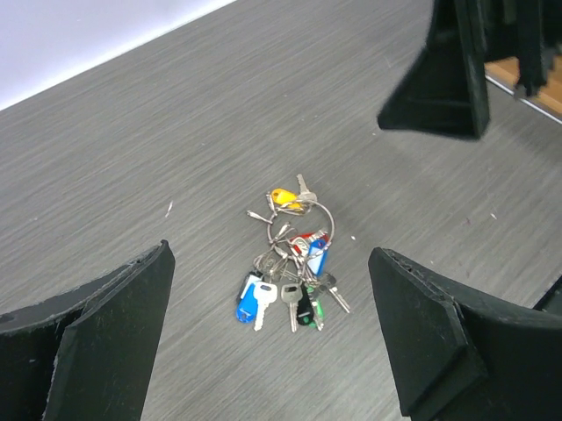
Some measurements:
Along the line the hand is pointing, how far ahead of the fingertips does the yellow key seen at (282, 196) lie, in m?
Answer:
around 0.224 metres
